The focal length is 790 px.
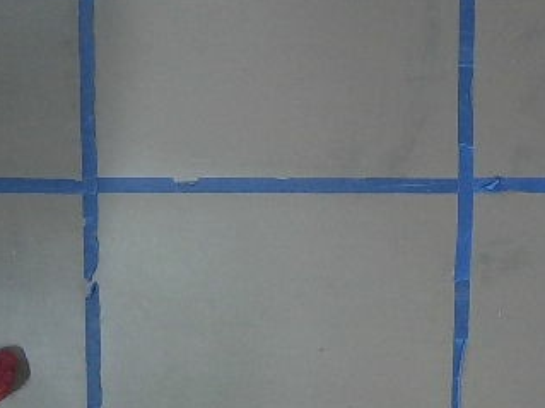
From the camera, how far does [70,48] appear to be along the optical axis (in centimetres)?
52.8

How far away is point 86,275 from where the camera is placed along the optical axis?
1.751ft

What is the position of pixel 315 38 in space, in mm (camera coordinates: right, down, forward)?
(28, -105, 513)

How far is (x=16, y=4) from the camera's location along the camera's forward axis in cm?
53.0

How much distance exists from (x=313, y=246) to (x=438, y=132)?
11.0 cm

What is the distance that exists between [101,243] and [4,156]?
0.274 ft

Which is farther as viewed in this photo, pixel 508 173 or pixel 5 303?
pixel 5 303

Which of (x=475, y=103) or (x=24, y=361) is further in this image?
(x=24, y=361)

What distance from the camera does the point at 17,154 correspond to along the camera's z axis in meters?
0.53

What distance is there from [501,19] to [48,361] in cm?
37.1

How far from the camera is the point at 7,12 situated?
530 millimetres

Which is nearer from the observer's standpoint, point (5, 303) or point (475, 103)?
point (475, 103)

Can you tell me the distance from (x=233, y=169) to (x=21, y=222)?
143 mm

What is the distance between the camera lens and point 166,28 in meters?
0.52

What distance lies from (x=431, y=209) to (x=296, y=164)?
9.2 cm

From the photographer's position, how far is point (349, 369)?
0.52m

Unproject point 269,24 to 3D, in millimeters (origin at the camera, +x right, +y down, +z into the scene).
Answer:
(-2, -114, 515)

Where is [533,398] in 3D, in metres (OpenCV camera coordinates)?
(0.174, 0.130, 0.510)

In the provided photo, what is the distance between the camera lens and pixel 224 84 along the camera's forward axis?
0.52m

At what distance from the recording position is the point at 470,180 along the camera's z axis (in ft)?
1.67

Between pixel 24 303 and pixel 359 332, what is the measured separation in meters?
0.22
